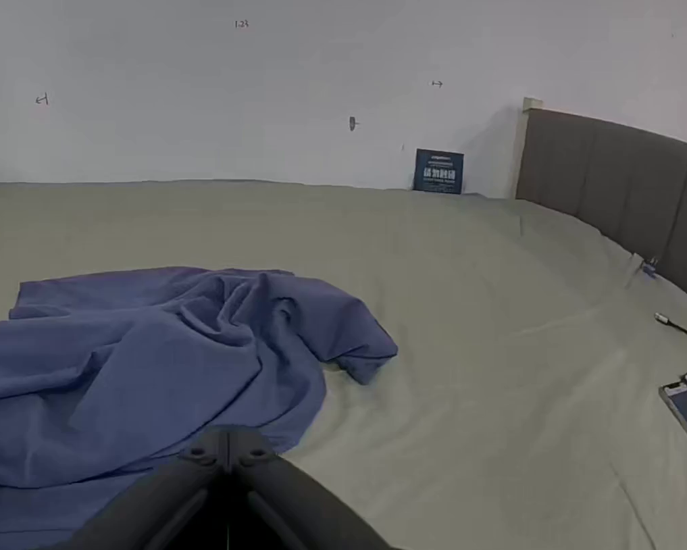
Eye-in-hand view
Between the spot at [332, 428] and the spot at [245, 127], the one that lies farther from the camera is the spot at [245, 127].
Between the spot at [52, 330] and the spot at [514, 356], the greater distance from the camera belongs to the spot at [514, 356].
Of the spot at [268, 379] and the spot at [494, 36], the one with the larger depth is the spot at [494, 36].
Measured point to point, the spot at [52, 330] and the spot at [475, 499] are 38.3 cm apart.
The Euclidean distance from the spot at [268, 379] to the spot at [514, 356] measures 29.5 cm.
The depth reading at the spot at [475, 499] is 25.7 cm.
